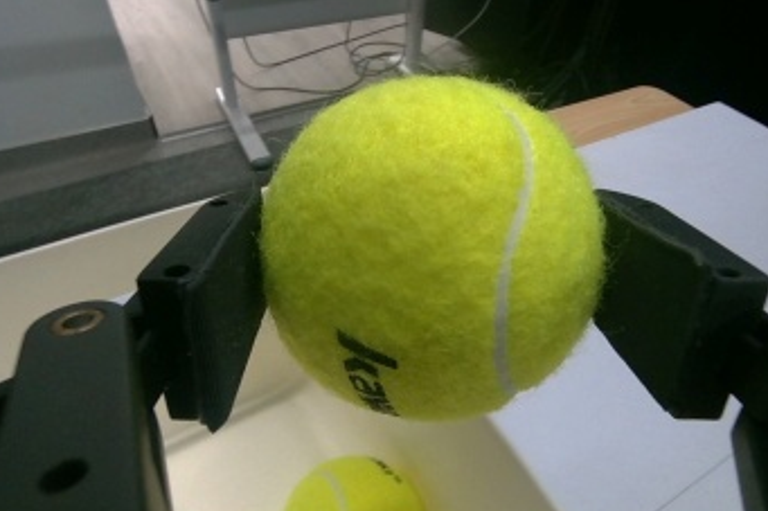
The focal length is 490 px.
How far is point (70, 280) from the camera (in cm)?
20.3
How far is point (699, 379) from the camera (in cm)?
8.3
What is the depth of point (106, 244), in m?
0.203
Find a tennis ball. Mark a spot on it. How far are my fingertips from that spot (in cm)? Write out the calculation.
Where the fingertips would meet: at (415, 244), depth ≈ 10.8 cm
Tennis ball: at (431, 214), depth ≈ 7.9 cm
Ahead = object depth − fingertip depth = 7.9 − 10.8 = -2.9 cm
Right of the fingertips ≈ 0.1 cm
Down from the fingertips ≈ -0.4 cm
Distance = √(ahead² + right² + down²) = √((-2.9)² + 0.1² + (-0.4)²) = 2.9 cm
